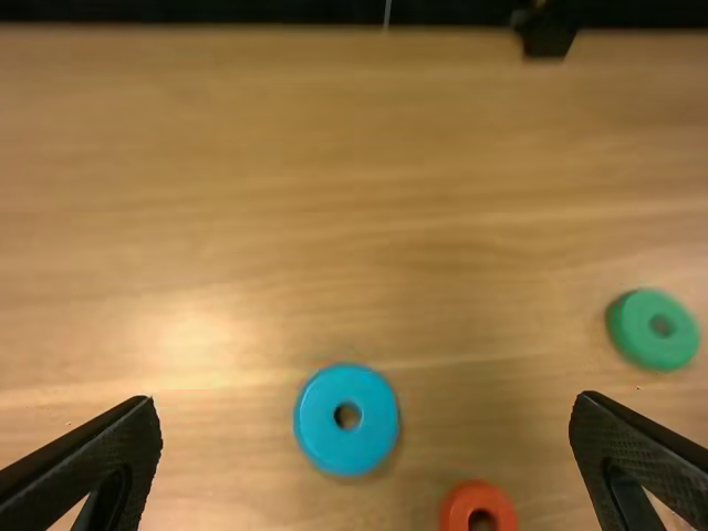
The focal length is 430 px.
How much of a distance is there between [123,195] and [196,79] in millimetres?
136

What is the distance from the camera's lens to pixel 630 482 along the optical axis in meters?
0.06

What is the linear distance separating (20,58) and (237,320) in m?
0.33

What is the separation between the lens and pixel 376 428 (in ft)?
0.80

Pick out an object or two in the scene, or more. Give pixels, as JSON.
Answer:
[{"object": "light blue ring", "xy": [345, 449]}]

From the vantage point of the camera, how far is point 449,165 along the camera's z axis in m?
0.37

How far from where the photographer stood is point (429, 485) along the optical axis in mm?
250

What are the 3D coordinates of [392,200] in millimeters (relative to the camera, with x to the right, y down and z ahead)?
(27, -50, 344)

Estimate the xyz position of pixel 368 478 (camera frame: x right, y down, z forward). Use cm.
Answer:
(0.6, 12.5, 24.9)

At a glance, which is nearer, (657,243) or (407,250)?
(407,250)

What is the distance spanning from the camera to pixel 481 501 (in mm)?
230

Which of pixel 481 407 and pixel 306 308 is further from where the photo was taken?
pixel 306 308

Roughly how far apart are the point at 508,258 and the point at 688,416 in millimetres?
154

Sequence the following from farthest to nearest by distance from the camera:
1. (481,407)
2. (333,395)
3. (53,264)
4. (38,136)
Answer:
(38,136), (53,264), (481,407), (333,395)

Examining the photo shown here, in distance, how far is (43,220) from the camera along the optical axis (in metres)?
0.31

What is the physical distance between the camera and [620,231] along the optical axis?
349 mm

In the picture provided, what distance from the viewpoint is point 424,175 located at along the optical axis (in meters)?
0.36

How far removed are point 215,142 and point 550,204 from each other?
0.28m
